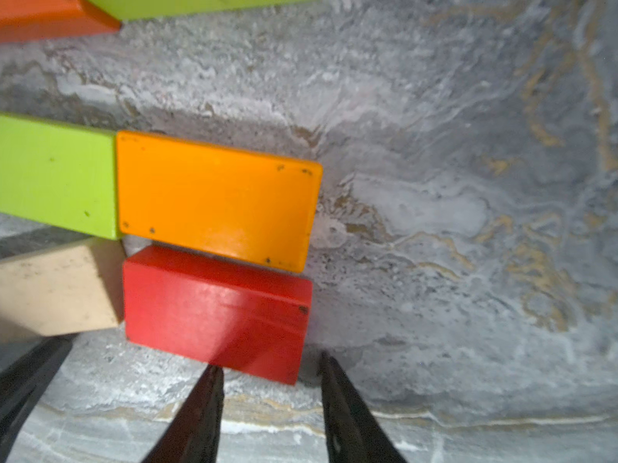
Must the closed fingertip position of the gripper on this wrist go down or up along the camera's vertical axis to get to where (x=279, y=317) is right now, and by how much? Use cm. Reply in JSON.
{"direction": "up", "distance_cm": 2.5}

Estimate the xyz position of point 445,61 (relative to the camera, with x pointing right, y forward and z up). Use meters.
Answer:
(0.035, 0.072, 0.041)

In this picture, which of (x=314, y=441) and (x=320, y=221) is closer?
(x=320, y=221)

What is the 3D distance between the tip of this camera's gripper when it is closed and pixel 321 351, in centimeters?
1.8

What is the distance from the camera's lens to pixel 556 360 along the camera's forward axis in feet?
0.308

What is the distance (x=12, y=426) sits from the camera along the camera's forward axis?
87mm

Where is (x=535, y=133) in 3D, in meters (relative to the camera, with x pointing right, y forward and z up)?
(0.059, 0.076, 0.024)

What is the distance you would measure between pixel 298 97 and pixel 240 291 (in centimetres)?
5.6

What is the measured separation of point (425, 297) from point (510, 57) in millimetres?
65

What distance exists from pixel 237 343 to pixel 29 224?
0.307 ft

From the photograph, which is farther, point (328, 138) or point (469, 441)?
point (469, 441)

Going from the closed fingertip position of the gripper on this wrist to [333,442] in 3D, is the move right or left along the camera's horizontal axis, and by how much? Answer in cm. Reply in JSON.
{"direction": "right", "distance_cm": 1.9}

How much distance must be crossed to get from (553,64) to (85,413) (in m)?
0.210

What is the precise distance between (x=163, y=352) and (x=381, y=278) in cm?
9.0

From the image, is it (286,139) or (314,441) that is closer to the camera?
(286,139)

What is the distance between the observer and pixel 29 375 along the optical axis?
0.086 m

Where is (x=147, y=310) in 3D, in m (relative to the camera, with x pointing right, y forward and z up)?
(-0.052, 0.078, -0.024)

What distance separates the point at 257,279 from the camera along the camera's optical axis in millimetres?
80

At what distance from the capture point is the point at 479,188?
0.081 metres

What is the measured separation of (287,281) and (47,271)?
8.3cm

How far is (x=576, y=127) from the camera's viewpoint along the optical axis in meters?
0.076

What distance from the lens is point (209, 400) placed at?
0.073 m

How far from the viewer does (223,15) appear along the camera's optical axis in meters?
0.068

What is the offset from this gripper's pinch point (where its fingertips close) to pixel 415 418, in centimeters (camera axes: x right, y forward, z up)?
(5.1, 0.8, -1.6)

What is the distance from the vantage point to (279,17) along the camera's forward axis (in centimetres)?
6.9
